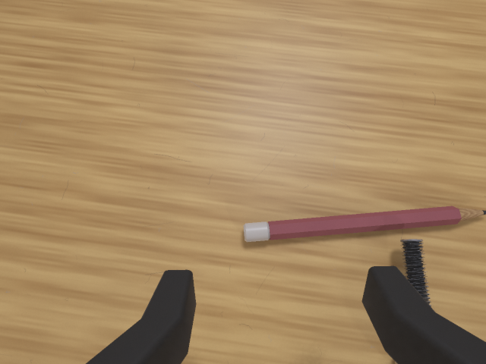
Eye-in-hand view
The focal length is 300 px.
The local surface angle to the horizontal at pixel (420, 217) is 0°.
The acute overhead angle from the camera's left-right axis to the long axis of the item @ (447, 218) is 5°.
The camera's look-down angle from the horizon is 75°.
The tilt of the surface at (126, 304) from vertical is 90°.
